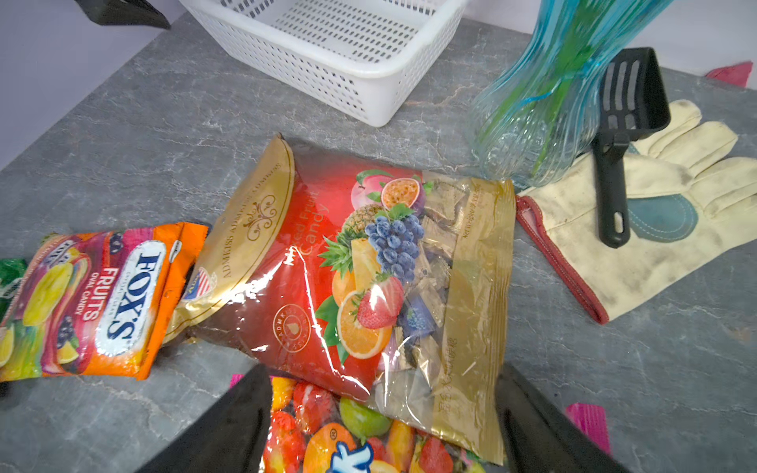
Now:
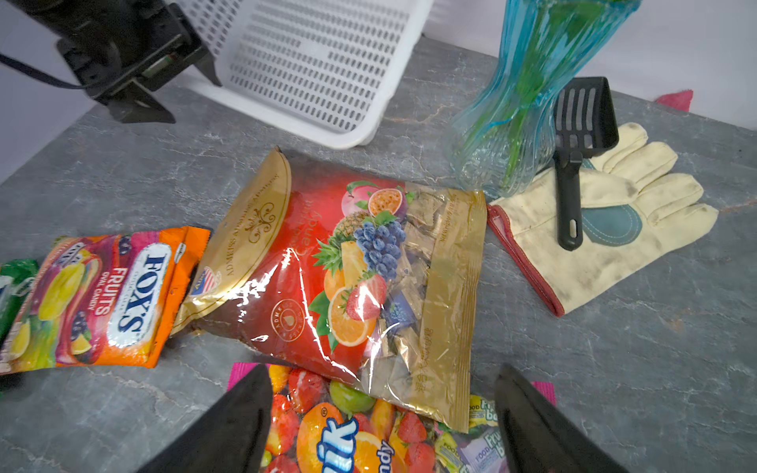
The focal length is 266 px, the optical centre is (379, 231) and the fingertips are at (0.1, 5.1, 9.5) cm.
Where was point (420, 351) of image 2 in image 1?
[442, 365]
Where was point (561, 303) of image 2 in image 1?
[604, 309]
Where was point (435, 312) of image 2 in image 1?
[459, 319]
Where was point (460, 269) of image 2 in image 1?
[486, 269]
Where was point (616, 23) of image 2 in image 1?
out of view
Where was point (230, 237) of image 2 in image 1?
[227, 234]
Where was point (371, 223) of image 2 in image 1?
[385, 218]
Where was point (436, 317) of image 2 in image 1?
[460, 324]
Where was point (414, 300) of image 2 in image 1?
[434, 305]
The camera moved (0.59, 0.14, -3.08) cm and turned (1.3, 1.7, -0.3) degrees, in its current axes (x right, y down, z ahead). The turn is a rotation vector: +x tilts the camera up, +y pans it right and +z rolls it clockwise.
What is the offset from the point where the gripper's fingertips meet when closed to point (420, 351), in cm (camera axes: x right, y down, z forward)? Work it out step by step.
In image 1: (442, 365)
Lens distortion: small
Corrected for the turn = (442, 365) rotated by (-1.3, -1.7, 0.3) degrees = (434, 372)
Disparity in y = 372 - 351 = 21 px
Pixels from centre = 372 - 231 = 141 px
Depth = (focal length × move down - pixels from centre × move ahead) / disparity = (266 × 0.14 - 141 × (-3.08)) / 21 = (37.24 - (-434.28)) / 21 = 471.52 / 21 = 22.5 cm
Right of the camera ≈ 3.5 cm
Down from the camera ≈ 9.5 cm
Offset = (right, down, depth) - fingertips = (3.5, 9.5, 22.5) - (0.1, 5.1, 9.5) = (3.4, 4.4, 13.0) cm
If I closed now, would that point be between the fingertips? no
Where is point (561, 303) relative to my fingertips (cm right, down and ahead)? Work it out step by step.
In image 1: (604, 309)
Lens distortion: small
Corrected for the turn = (604, 309) rotated by (-1.3, -1.7, 0.3) degrees = (592, 315)
Disparity in x = 592 - 561 = 31 px
Pixels from centre = 592 - 379 = 213 px
Depth = (focal length × move right - pixels from centre × move ahead) / disparity = (266 × 0.59 - 213 × (-3.08)) / 31 = (156.94 - (-656.04)) / 31 = 812.98 / 31 = 26.2 cm
Right of the camera ≈ 18.0 cm
Down from the camera ≈ 6.7 cm
Offset = (right, down, depth) - fingertips = (18.0, 6.7, 26.2) - (0.1, 5.1, 9.5) = (17.9, 1.6, 16.7) cm
If I closed now, would that point be between the fingertips? no
